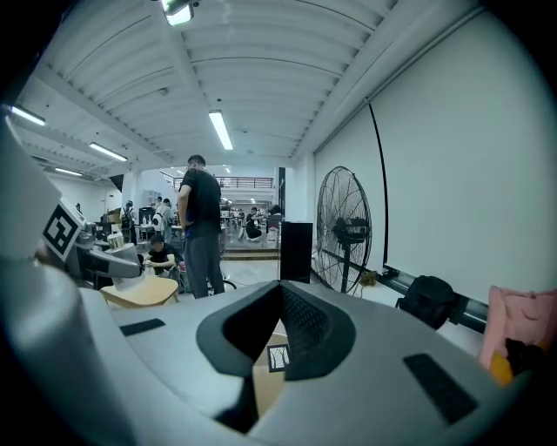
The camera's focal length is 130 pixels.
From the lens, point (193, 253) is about 1.134 m away.
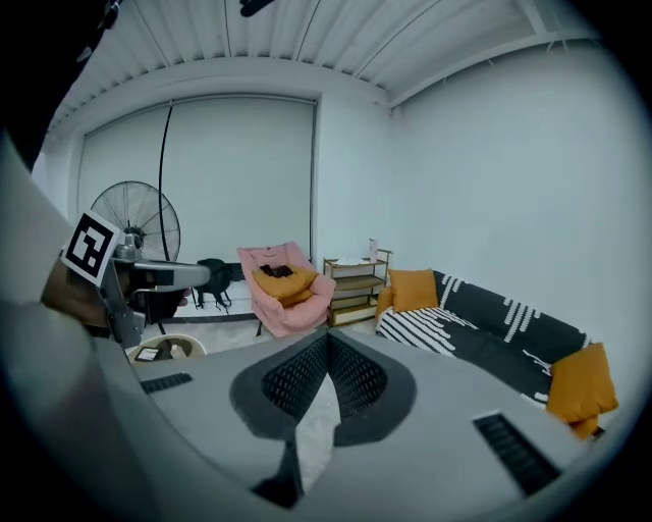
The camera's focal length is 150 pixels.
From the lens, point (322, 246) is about 1.783 m away.
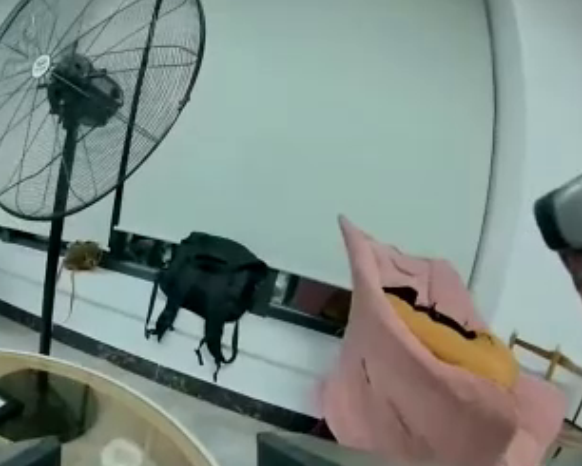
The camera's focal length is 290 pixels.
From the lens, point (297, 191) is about 1.423 m away.
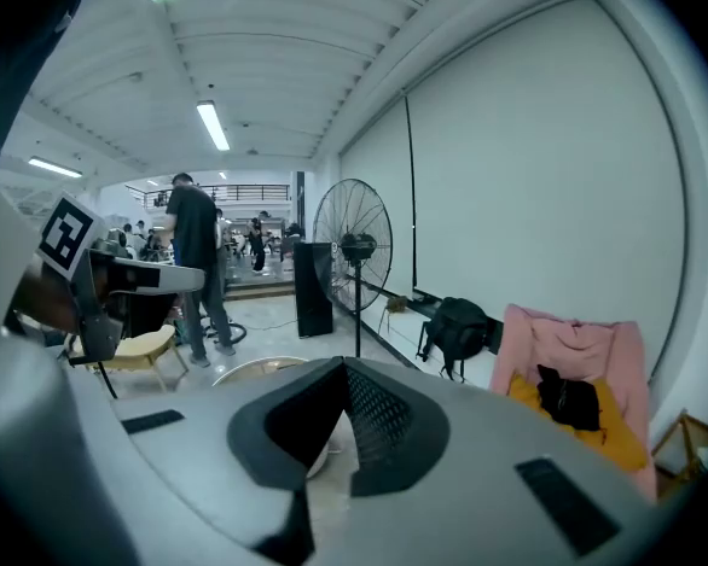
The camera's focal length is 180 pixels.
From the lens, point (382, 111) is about 1.705 m away.
